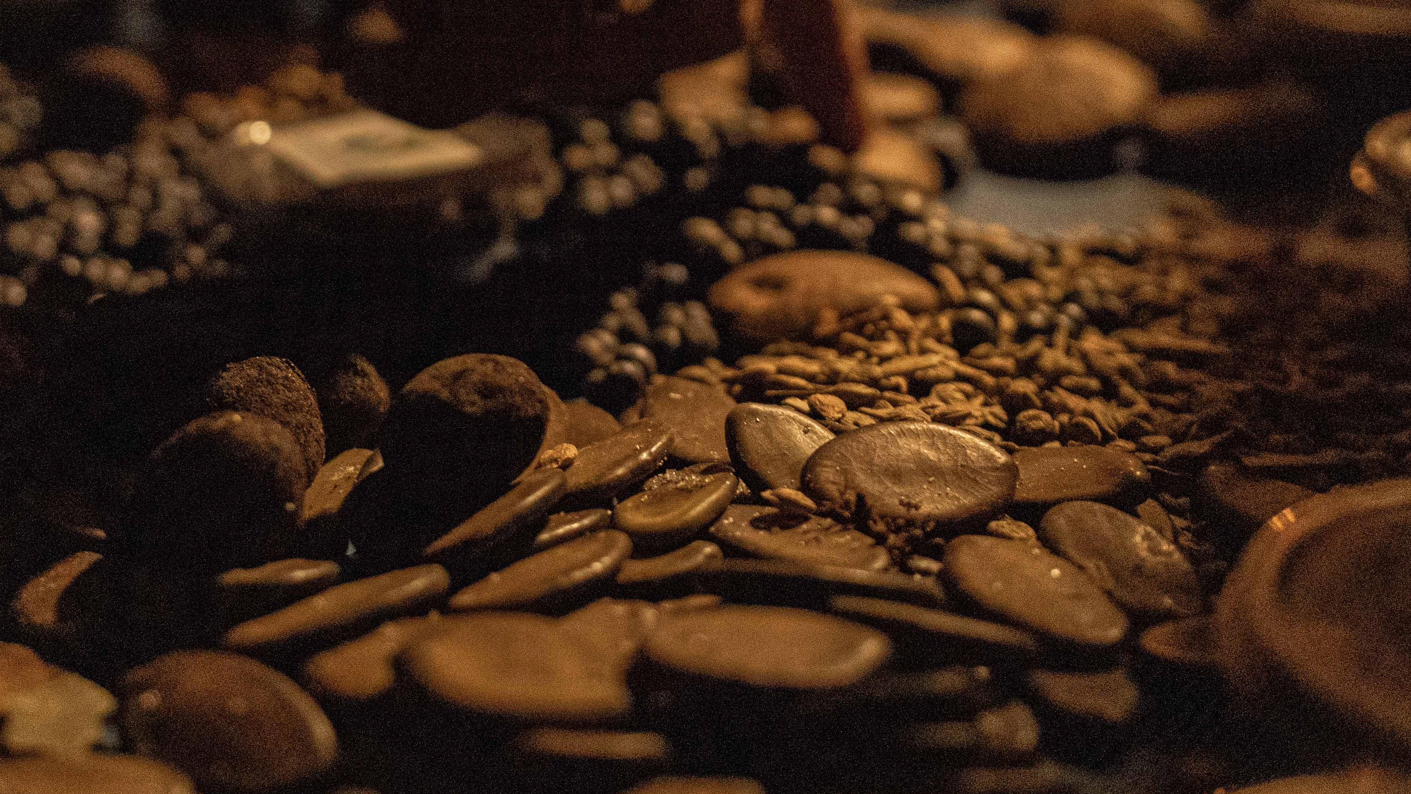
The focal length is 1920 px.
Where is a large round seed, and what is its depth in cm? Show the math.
Pixel: (766, 648)
Edge pixels: (646, 643), (888, 653)
Apparent span = √((888 − 646)² + (653 − 643)²) = 242 px
Physical span ≈ 2.9 cm
Distance = focal length × physical span ÷ apparent span = 1920 × 2.9 ÷ 242 = 23.0 cm
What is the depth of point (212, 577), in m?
0.258
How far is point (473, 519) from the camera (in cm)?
26.2
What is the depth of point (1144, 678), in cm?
24.3
